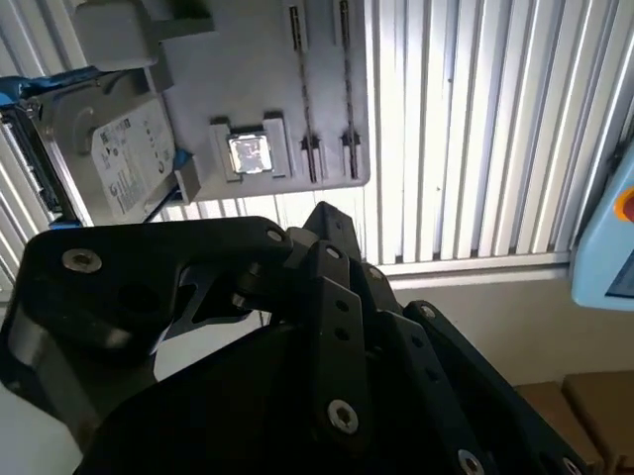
Where along the depth axis is the spot at x=574, y=398, counting from the camera? Roughly is fine. Tell me briefly.
=> Roughly 509 millimeters from the viewpoint.
Check whether the distance from the camera to the spot at x=603, y=78 exceeds 100 millimeters.
=> yes
Between the spot at x=329, y=307 and the spot at x=153, y=58, what's closest to the camera? Tell me briefly.
=> The spot at x=329, y=307 sits closer.
800 millimeters — is the spot at x=270, y=109 closer than that to the camera?
=> yes
Distance, the spot at x=453, y=327 to the spot at x=603, y=78? Roughly is fine. Tell me briefly.
=> Roughly 330 millimeters.
closer to camera: the spot at x=576, y=54 or the spot at x=453, y=327? Tell me briefly.
=> The spot at x=453, y=327, I think.
Straight-line distance, the spot at x=153, y=58 to the spot at x=574, y=398? Roughly is fine. Tell me briefly.
=> ~606 millimeters
